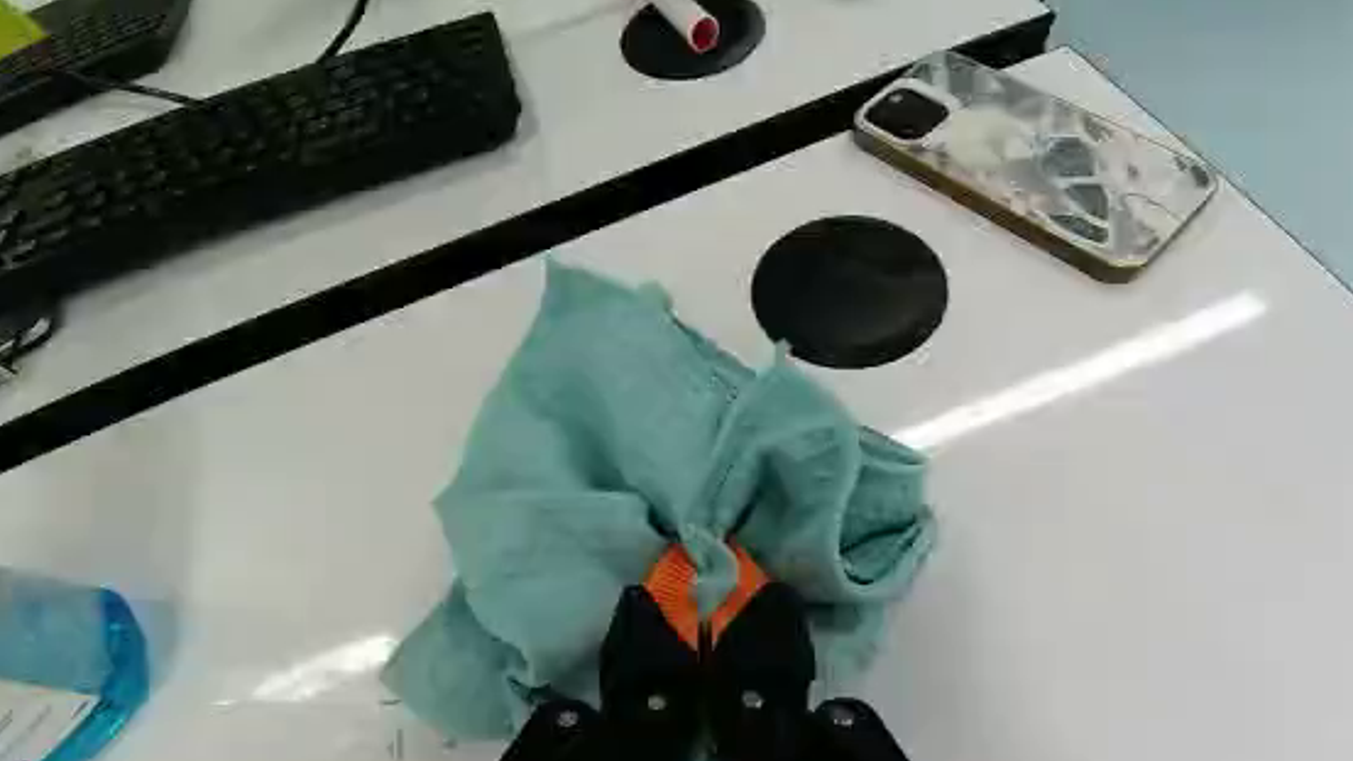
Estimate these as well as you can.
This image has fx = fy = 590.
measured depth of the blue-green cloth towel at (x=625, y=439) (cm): 15
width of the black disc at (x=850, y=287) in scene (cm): 9
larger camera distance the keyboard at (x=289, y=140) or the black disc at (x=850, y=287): keyboard
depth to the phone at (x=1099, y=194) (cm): 27
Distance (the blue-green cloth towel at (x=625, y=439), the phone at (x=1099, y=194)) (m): 0.26
